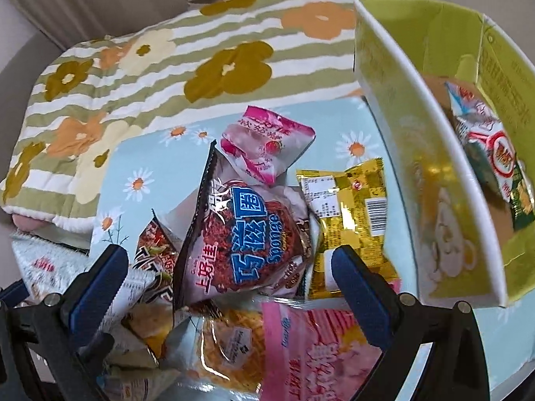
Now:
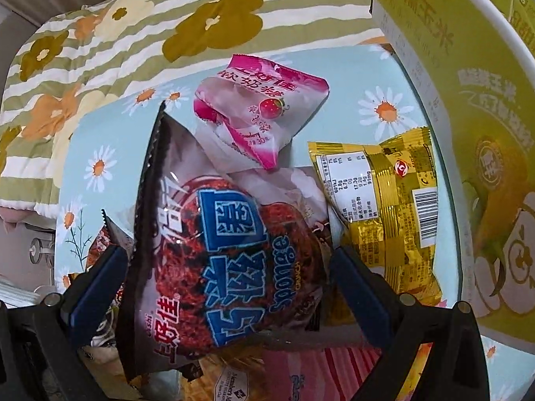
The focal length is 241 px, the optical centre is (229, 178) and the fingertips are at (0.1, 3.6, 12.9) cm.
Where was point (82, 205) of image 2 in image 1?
[121, 212]
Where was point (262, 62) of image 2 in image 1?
[269, 113]
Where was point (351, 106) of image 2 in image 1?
[330, 146]
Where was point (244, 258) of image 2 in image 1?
[254, 223]
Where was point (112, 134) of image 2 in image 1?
[150, 159]
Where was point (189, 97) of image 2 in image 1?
[213, 136]
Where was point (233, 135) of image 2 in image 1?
[247, 164]
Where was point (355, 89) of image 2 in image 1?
[334, 133]
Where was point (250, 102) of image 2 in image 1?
[259, 143]
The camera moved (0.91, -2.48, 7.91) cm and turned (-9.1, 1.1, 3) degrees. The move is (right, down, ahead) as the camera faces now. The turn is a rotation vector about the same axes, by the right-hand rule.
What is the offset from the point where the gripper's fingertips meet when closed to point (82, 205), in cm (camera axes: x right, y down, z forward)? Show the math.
Match in image 1: (121, 212)
Lens distortion: too large to triangulate
Depth ≈ 23.4 cm
Right of the camera ≈ -16.5 cm
Down from the camera ≈ 3.0 cm
Offset = (right, down, depth) − fingertips = (-16.5, 3.0, 23.4) − (0.1, 3.6, 12.9) = (-16.6, -0.6, 10.5) cm
Would closing now pinch that exact spot? no
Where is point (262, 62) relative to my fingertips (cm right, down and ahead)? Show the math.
Match in image 1: (269, 113)
Lens distortion: too large to triangulate
Depth ≈ 20.1 cm
Right of the camera ≈ 3.1 cm
Down from the camera ≈ -10.6 cm
Offset = (right, down, depth) − fingertips = (3.1, -10.6, 20.1) − (0.1, 3.6, 12.9) = (3.0, -14.2, 7.2) cm
Would closing now pinch that exact spot? no
